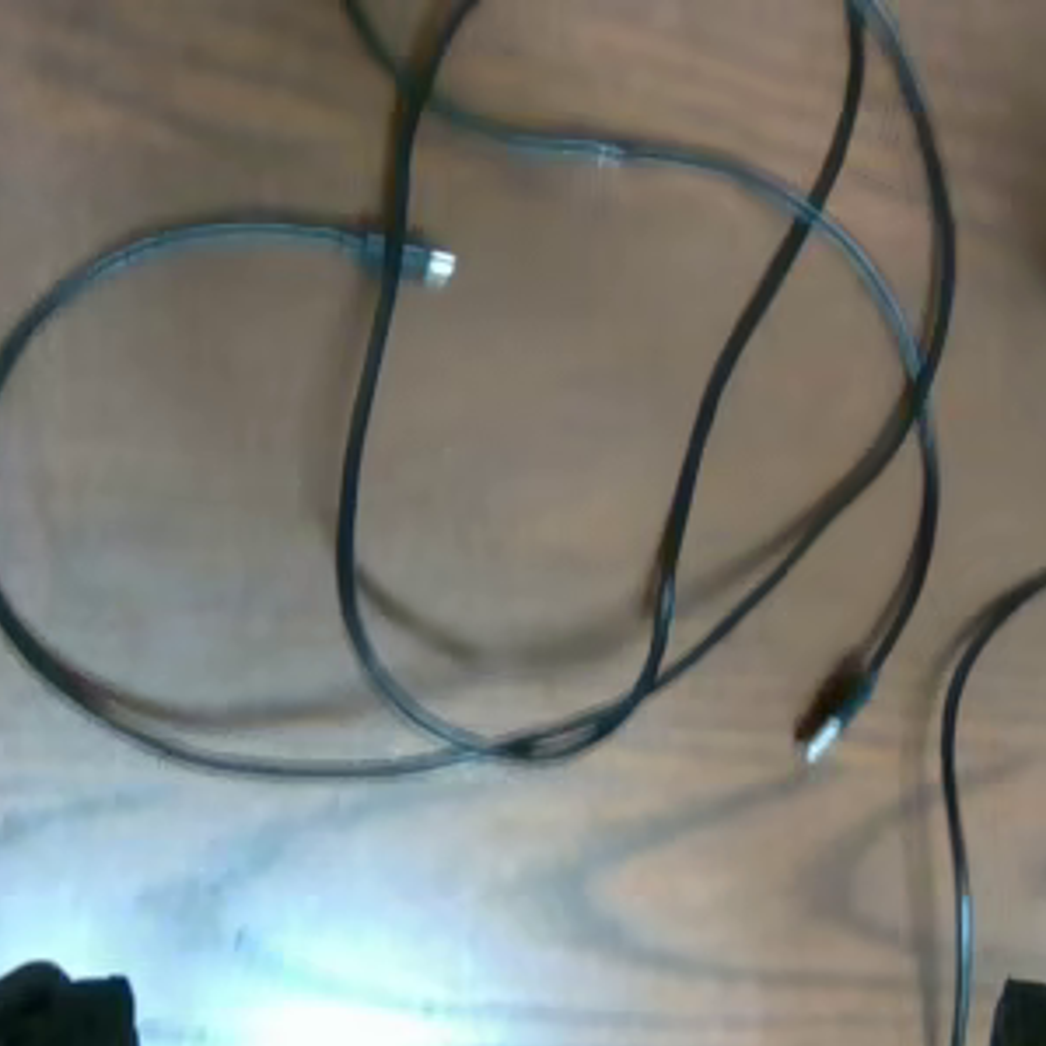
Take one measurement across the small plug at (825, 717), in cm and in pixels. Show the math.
Real span ≈ 3.6 cm
Edge pixels: (801, 749), (864, 669)
Span in pixels = sqrt((864 - 801)^2 + (749 - 669)^2) = 102 px
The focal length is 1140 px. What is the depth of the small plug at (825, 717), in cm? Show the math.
Depth = focal length * real span / span in pixels = 1140 * 3.6 / 102 = 40.2 cm
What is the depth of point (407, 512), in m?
0.340
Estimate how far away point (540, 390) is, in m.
0.351
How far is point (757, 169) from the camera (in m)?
0.368
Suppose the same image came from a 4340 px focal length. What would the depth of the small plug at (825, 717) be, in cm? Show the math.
Depth = focal length * real span / span in pixels = 4340 * 3.6 / 102 = 153.2 cm
